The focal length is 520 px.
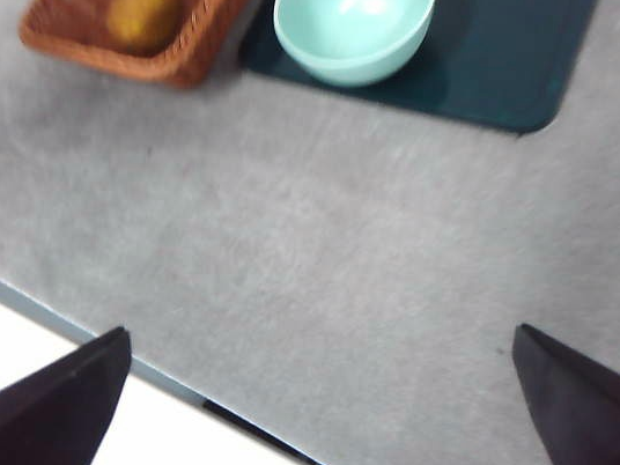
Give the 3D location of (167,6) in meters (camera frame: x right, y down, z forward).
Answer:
(-0.122, -0.193, 0.445)

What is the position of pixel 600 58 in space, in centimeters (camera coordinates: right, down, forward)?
(20.6, -12.3, 36.4)

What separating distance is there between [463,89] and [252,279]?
0.688 ft

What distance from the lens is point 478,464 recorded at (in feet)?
1.00

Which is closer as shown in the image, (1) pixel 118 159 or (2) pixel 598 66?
(2) pixel 598 66

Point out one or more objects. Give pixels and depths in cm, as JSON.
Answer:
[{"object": "mint-green bowl", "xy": [355, 7], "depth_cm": 42.5}, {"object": "wicker basket", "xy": [191, 51], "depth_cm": 40.3}, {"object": "orange-brown fruit", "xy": [141, 9], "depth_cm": 43.7}, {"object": "dark tray", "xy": [509, 32], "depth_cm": 38.8}, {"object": "grey desk", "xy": [324, 243], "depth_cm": 37.7}]

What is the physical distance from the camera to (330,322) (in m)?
0.36

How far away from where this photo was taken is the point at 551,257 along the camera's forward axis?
330 mm

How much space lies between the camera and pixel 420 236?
0.36 m

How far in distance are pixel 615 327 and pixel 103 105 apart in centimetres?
44.8

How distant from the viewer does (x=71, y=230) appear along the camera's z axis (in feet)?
1.47

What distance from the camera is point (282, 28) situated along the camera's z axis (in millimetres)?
384

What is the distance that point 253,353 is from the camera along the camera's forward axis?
0.37 m

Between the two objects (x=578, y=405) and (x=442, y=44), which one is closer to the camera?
(x=578, y=405)

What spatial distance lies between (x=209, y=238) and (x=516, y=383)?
0.24 metres

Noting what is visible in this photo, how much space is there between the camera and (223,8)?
1.427 feet

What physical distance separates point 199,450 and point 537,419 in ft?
0.96

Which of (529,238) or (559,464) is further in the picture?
(529,238)
